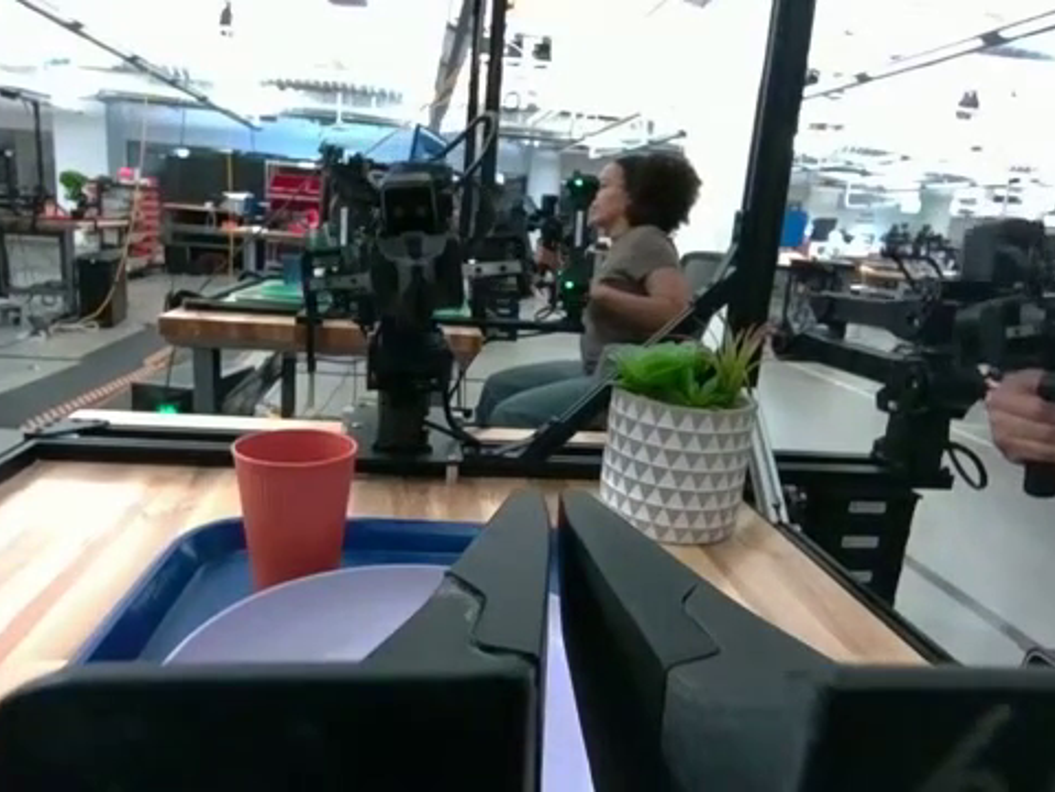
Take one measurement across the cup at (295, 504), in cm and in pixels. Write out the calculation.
Actual size ~ 6.8 cm
Edge pixels: (242, 513), (348, 497)
Size in pixels = sqrt((348 - 242)**2 + (513 - 497)**2) = 107 px
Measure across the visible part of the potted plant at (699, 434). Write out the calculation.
Actual size ~ 12.4 cm
Edge pixels: (608, 426), (753, 440)
Size in pixels = sqrt((753 - 608)**2 + (440 - 426)**2) = 146 px
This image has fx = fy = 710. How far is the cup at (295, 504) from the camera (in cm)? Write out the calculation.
Depth = focal length * actual size / size in pixels = 710 * 6.8 / 107 = 45.1 cm
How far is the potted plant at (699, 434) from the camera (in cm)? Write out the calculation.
Depth = focal length * actual size / size in pixels = 710 * 12.4 / 146 = 60.3 cm
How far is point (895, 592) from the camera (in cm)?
81.9
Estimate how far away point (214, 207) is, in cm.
494.9
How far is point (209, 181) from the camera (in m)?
4.917
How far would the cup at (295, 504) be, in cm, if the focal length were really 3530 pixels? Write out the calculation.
Depth = focal length * actual size / size in pixels = 3530 * 6.8 / 107 = 224.3 cm
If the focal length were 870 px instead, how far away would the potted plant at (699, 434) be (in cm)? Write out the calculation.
Depth = focal length * actual size / size in pixels = 870 * 12.4 / 146 = 73.9 cm
